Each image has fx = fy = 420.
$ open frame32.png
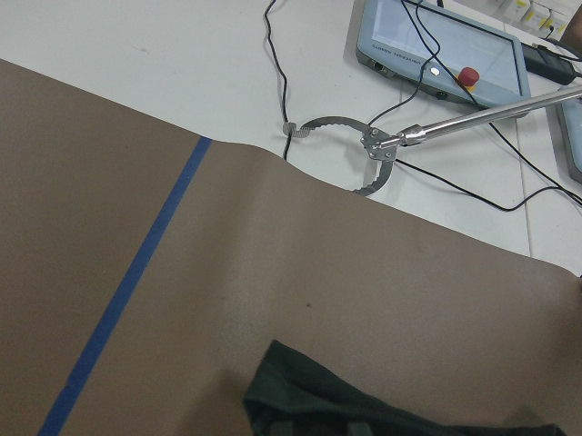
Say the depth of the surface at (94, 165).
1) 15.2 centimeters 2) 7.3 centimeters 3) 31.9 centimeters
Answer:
3
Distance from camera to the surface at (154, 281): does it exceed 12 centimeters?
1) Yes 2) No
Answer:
1
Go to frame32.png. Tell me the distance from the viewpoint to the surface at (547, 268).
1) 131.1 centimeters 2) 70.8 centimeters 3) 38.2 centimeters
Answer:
3
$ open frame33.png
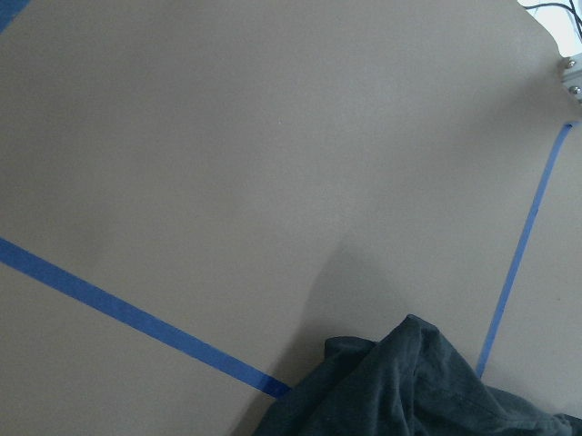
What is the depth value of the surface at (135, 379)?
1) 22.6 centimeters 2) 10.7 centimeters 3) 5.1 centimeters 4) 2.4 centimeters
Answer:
1
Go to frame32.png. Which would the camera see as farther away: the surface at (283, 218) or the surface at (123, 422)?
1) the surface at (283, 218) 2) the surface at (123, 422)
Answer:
1
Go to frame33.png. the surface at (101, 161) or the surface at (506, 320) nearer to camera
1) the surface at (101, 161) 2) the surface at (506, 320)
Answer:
1
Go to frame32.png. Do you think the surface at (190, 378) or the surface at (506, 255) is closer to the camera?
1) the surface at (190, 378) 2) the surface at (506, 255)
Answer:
1
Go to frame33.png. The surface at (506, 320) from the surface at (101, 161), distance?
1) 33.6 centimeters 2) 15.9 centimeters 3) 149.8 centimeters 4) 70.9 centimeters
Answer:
1
